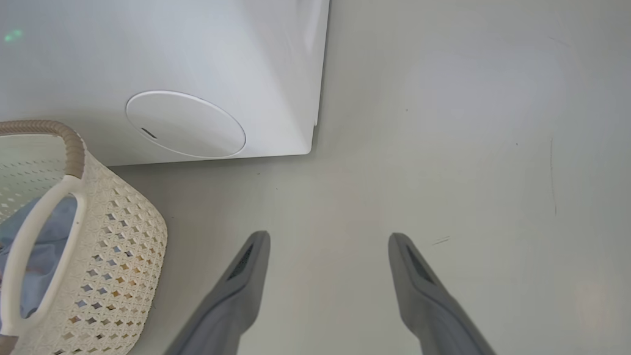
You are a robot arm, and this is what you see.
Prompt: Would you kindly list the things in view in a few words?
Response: Basket, fabric, white appliance-like box, gripper fingers, grey surface

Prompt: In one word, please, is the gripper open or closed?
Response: Open

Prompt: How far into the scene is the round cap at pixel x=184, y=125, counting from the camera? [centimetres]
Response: about 28.1 cm

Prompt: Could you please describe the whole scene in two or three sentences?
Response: The view looks down at a smooth grey surface with a few faint scratches, and two dark gripper fingers reach in from the bottom. At the upper left is a white, boxy object with an oval panel on its front, which looks like a household appliance. A cream basket with a pattern of small holes sits at the left edge with bluish-grey fabric inside.

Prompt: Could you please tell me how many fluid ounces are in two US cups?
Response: Two US cups contain 16 US fluid ounces.

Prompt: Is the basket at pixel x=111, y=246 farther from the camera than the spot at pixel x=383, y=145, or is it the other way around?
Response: the spot at pixel x=383, y=145

